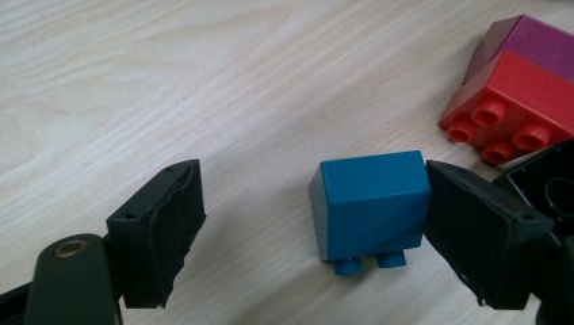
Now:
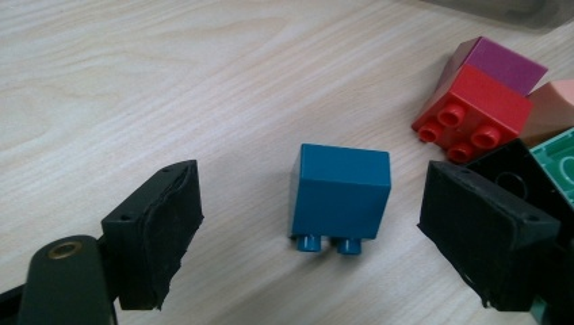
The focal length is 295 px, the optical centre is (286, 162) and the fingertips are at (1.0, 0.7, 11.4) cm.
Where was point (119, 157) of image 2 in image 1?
[115, 179]
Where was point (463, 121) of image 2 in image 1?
[504, 119]
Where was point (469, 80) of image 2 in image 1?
[510, 71]
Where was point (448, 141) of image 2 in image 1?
[482, 141]
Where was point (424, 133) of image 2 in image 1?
[454, 133]
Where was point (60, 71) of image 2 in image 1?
[46, 85]
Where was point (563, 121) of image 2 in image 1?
out of view
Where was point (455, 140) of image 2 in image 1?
[491, 139]
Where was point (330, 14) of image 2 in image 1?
out of view
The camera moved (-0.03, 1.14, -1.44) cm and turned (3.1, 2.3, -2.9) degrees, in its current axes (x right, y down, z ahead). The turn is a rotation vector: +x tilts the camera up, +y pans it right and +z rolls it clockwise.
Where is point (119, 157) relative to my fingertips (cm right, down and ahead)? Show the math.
Same point in image 1: (115, 179)
Lens distortion: small
With the camera's turn undone = (115, 179) rotated by (-3.1, -2.3, 2.9) degrees = (97, 186)
Shift in y = 186 − 157 = 29 px
Pixels from centre = 186 − 162 = 24 px
Depth = (focal length × move down − pixels from centre × move ahead) / shift = (295 × 1.14 − 24 × (-1.44)) / 29 = (336.3 − (-34.56)) / 29 = 370.86 / 29 = 12.8 cm
Right of the camera = (x − centre x) × depth / focal length = (119 − 286) × 12.8 / 295 = -7.2 cm
Down from the camera = (y − centre y) × depth / focal length = (157 − 162) × 12.8 / 295 = -0.2 cm
Offset = (right, down, depth) − fingertips = (-7.2, -0.2, 12.8) − (1.0, 0.7, 11.4) = (-8.2, -0.9, 1.4) cm
If I closed now, would that point be between the fingertips? no
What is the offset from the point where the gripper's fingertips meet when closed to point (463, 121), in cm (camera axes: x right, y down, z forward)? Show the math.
Same point in image 1: (504, 119)
Lens distortion: small
With the camera's turn undone = (504, 119) rotated by (-3.1, -2.3, 2.9) degrees = (487, 147)
Shift in y = 147 − 121 = 26 px
Pixels from centre = 147 − 162 = -15 px
Depth = (focal length × move down − pixels from centre × move ahead) / shift = (295 × 1.14 − (-15) × (-1.44)) / 26 = (336.3 − 21.6) / 26 = 314.7 / 26 = 12.1 cm
Right of the camera = (x − centre x) × depth / focal length = (463 − 286) × 12.1 / 295 = 7.3 cm
Down from the camera = (y − centre y) × depth / focal length = (121 − 162) × 12.1 / 295 = -1.7 cm
Offset = (right, down, depth) − fingertips = (7.3, -1.7, 12.1) − (1.0, 0.7, 11.4) = (6.3, -2.4, 0.7) cm
If I closed now, would that point be between the fingertips? no
